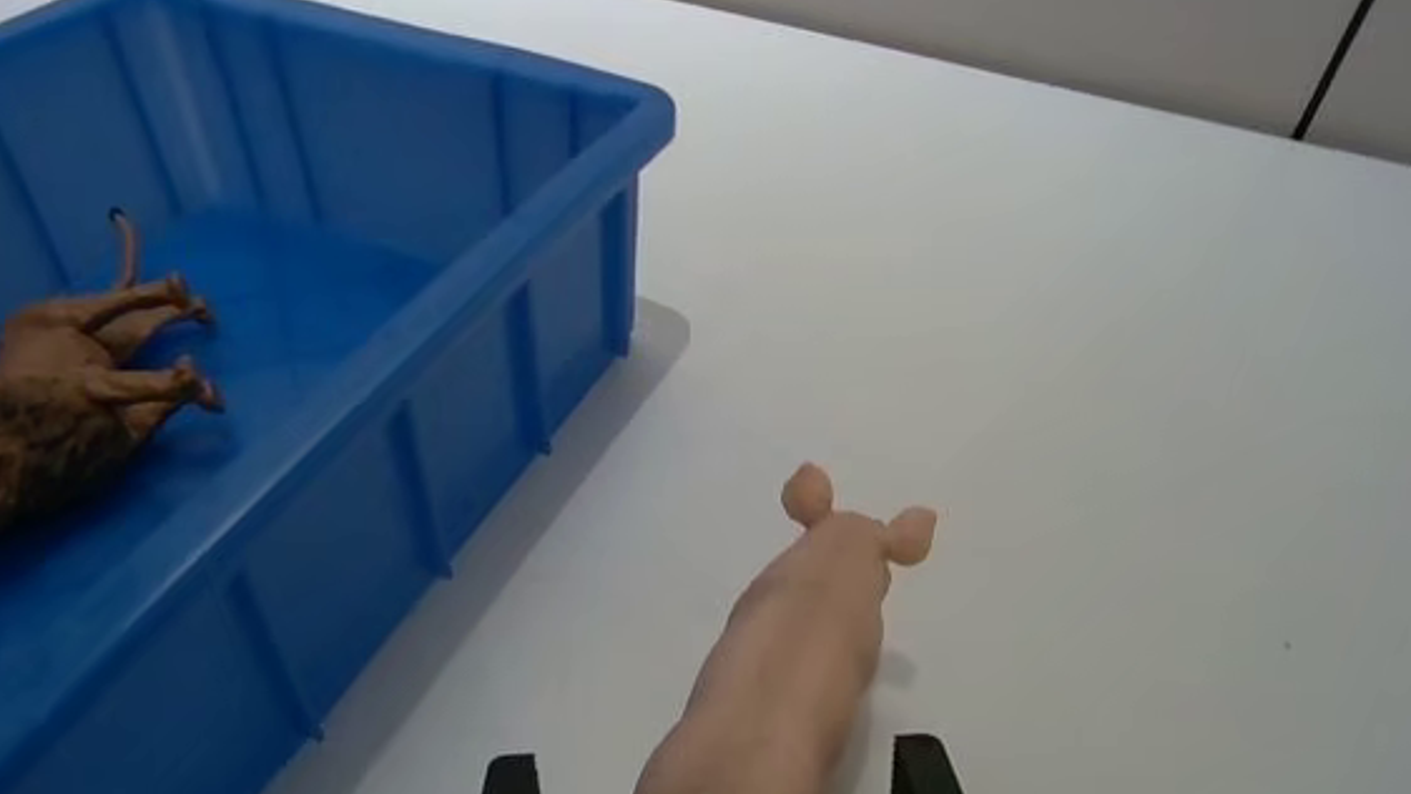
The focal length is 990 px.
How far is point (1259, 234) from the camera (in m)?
0.354
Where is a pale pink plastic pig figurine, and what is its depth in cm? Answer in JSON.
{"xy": [772, 704], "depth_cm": 15.6}
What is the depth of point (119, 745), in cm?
14.7
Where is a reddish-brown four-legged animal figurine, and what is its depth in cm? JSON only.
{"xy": [41, 403], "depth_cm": 21.6}
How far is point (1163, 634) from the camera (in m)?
0.233
